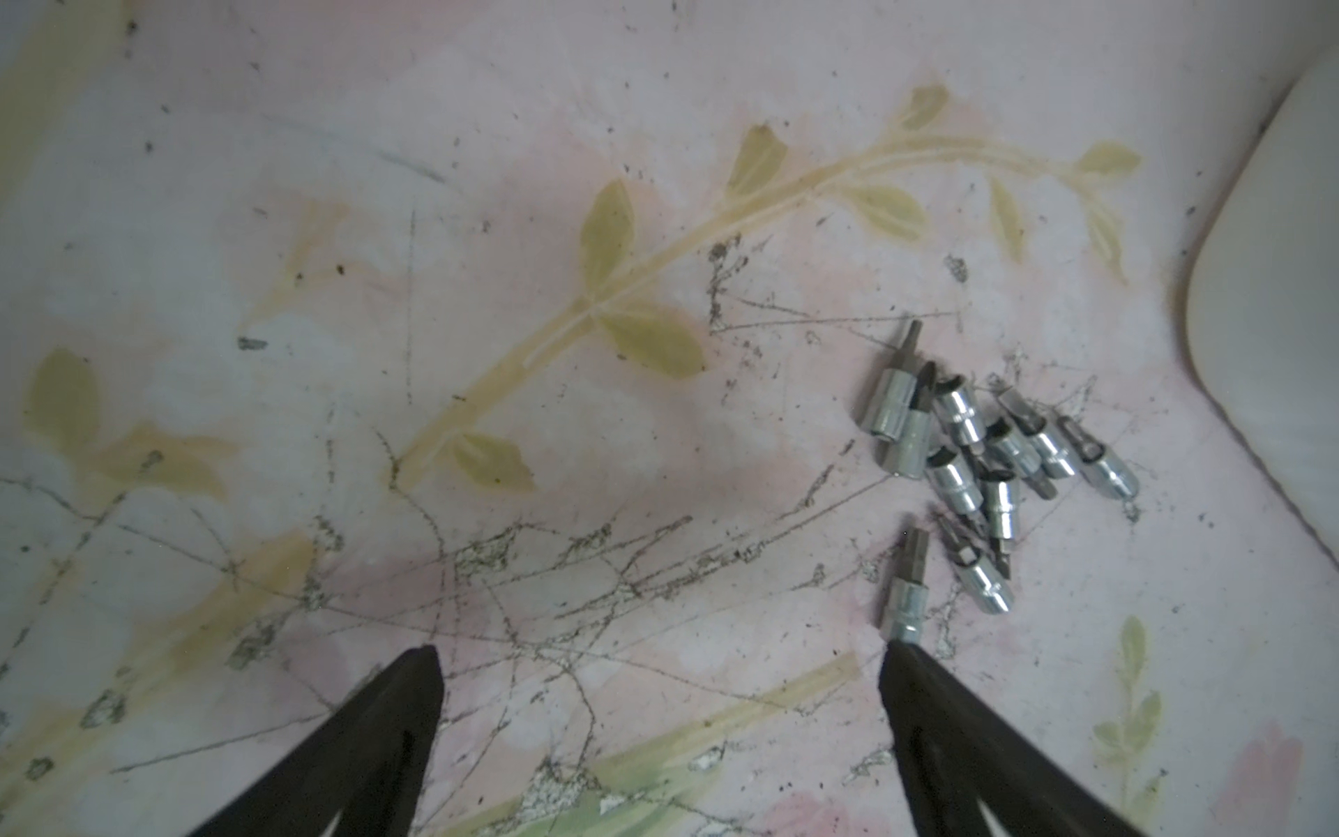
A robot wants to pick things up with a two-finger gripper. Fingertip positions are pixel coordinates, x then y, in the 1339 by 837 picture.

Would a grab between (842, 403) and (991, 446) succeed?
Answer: No

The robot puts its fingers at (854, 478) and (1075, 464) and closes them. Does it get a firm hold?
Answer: No

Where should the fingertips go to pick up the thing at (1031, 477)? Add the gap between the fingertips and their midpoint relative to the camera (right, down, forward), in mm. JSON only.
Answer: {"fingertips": [[835, 414], [1067, 405]], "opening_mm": 87, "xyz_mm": [91, 0, 144]}

